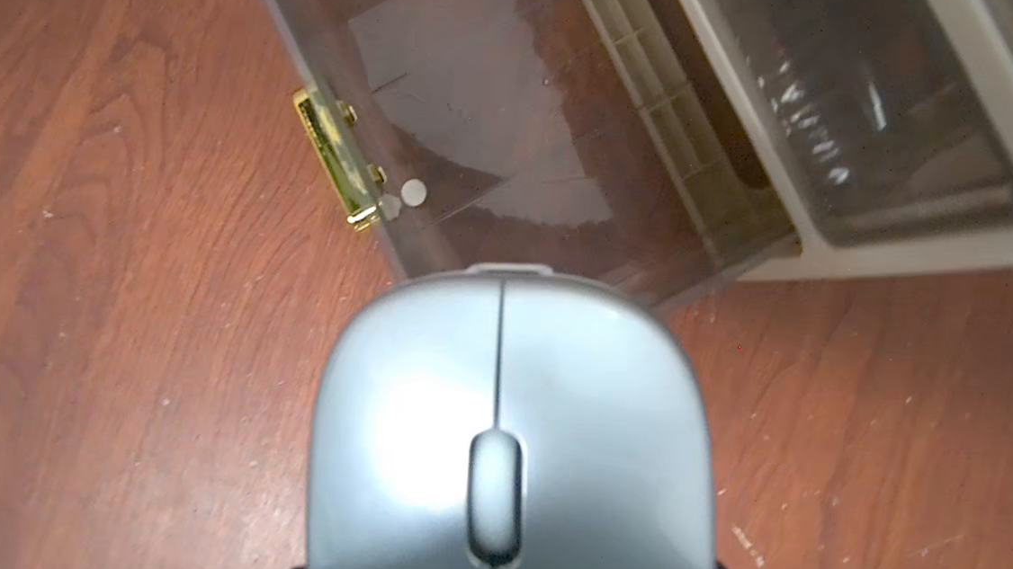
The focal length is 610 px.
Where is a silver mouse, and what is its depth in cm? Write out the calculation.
Pixel: (507, 484)
Endpoints: (307, 539), (713, 536)
Apparent size = √((713 − 307)² + (539 − 536)²) = 406 px
Real size ≈ 5.3 cm
Distance from the camera = focal length × real size ÷ apparent size = 610 × 5.3 ÷ 406 = 8.0 cm
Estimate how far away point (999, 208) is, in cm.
11.5
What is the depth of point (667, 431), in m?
0.079
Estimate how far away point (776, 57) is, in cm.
15.6
